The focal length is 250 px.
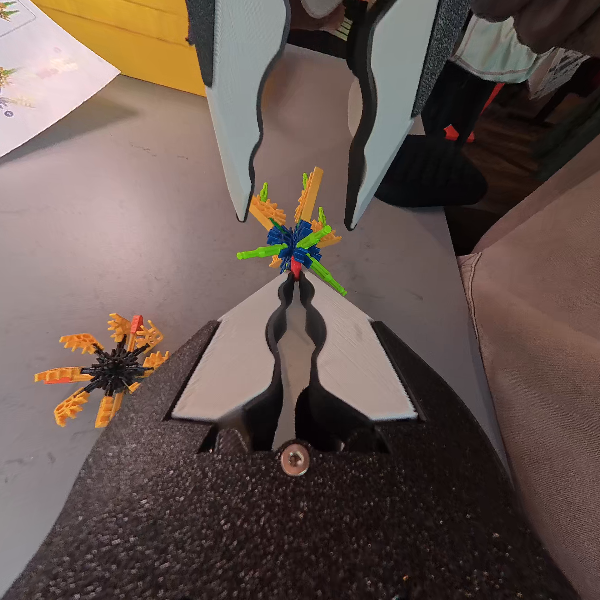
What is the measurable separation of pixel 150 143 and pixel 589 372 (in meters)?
0.421

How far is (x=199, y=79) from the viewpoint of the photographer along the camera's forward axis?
33.1 cm

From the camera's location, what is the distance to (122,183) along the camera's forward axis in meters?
0.245

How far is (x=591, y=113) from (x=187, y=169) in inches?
76.87

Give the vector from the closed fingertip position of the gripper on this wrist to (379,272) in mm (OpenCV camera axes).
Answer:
(77, -12, 92)

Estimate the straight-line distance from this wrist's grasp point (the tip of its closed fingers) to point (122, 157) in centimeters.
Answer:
25.4

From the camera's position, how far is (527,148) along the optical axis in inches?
82.13

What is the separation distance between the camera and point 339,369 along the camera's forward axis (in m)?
0.077

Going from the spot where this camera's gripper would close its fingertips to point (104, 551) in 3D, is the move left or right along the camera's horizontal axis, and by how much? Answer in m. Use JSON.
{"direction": "left", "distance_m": 0.031}

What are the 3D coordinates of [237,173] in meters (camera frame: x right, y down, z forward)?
(-0.031, -0.064, 0.128)

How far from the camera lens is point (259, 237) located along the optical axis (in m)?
0.241

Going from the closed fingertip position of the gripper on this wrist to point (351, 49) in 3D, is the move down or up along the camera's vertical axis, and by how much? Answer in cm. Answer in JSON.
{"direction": "up", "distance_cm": 12.6}

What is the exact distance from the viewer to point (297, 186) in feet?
0.945

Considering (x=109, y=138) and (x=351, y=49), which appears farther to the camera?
(x=109, y=138)

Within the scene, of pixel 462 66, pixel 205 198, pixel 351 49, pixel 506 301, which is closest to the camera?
pixel 351 49

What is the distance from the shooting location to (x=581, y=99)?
8.137 ft

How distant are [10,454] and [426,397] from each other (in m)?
0.209

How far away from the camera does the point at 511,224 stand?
255mm

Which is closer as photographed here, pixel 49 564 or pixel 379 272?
pixel 49 564

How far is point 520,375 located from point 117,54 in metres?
0.551

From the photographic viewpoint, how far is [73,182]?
0.771 feet

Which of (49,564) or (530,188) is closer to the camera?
(49,564)

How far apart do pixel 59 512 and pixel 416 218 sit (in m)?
0.370

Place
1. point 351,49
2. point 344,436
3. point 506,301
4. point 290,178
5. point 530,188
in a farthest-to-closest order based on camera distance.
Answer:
point 530,188, point 290,178, point 506,301, point 351,49, point 344,436

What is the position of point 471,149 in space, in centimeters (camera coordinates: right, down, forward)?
(130.8, -114.8, 192.1)

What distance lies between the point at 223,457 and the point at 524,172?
2.662 m

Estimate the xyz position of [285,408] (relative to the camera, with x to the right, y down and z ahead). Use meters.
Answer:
(-0.010, 0.074, 0.170)
